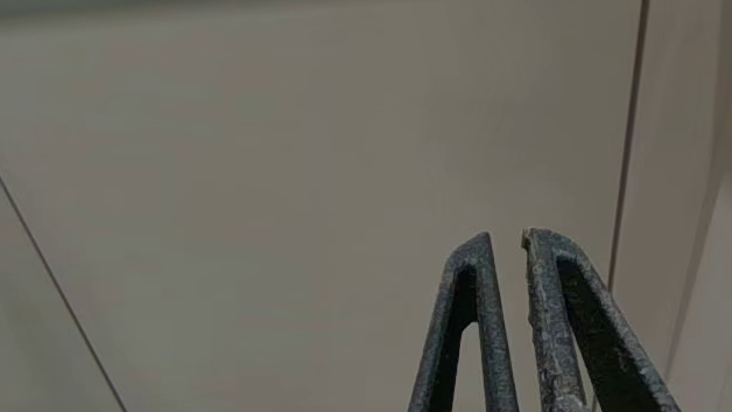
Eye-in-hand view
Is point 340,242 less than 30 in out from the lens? Yes
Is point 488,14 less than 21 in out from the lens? Yes
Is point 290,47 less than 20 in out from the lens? Yes
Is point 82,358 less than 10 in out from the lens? No
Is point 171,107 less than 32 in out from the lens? Yes
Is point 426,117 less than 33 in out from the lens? Yes
